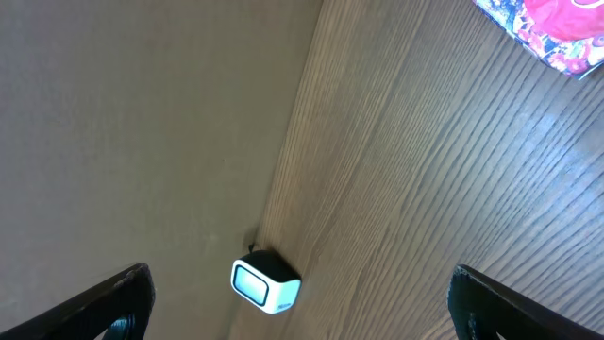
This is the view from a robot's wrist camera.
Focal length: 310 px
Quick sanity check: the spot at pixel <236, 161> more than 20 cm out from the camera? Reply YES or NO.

YES

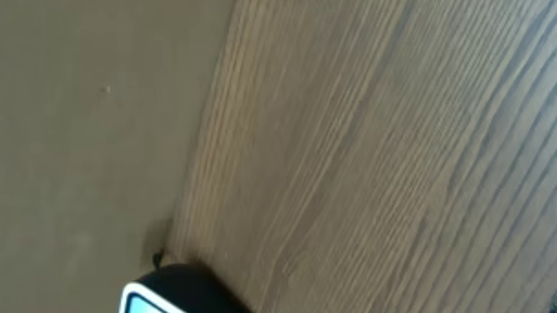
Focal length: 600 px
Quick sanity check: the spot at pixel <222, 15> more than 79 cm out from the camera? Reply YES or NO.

NO

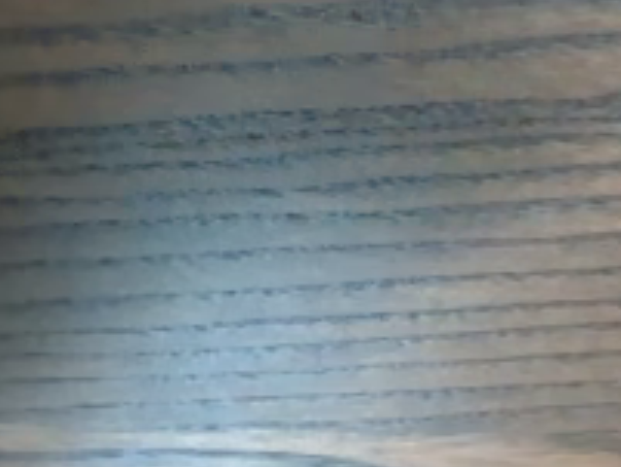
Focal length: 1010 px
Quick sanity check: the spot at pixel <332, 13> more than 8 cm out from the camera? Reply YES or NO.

YES

